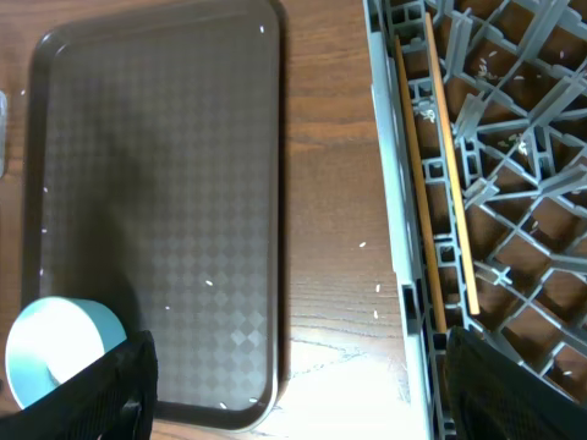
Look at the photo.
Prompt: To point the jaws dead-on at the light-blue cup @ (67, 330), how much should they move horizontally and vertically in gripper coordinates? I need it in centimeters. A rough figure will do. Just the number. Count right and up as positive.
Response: (-25, -21)

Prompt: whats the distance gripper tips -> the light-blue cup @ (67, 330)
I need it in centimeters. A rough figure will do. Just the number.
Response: 41

